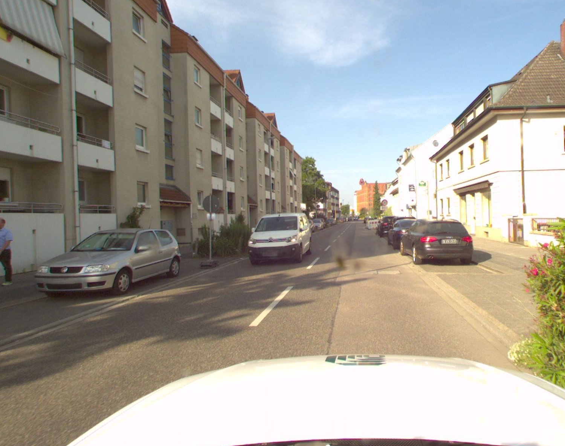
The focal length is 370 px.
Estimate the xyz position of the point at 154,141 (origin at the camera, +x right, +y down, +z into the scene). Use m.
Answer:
(-6.45, -4.24, 20.75)

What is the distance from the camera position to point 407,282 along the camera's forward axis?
7.99m

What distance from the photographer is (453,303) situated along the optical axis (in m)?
5.98

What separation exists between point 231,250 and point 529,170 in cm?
1552

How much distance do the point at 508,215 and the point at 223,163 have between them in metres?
21.4

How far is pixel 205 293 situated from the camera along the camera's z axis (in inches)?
330

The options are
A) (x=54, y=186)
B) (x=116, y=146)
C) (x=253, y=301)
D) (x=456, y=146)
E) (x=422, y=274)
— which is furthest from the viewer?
(x=456, y=146)

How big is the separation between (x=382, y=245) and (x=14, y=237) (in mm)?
14424

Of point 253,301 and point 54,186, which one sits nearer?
point 253,301

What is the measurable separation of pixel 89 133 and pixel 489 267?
17324 mm

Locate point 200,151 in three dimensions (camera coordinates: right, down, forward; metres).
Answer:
(-5.28, -4.91, 26.53)

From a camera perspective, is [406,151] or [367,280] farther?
[406,151]

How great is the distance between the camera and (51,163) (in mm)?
14893

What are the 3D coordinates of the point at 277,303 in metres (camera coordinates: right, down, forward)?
(-0.02, 1.43, 6.72)

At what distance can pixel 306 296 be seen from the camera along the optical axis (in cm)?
707

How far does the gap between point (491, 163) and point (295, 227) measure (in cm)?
1227

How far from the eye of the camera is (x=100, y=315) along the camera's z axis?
277 inches

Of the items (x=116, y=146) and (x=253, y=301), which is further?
(x=116, y=146)

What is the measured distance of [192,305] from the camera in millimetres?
7169

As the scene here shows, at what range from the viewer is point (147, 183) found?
65.9ft

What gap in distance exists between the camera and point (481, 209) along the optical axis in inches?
815

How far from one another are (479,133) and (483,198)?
3.96m

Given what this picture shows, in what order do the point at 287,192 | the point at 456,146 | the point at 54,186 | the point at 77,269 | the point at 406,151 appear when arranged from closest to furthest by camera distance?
the point at 77,269, the point at 54,186, the point at 456,146, the point at 406,151, the point at 287,192
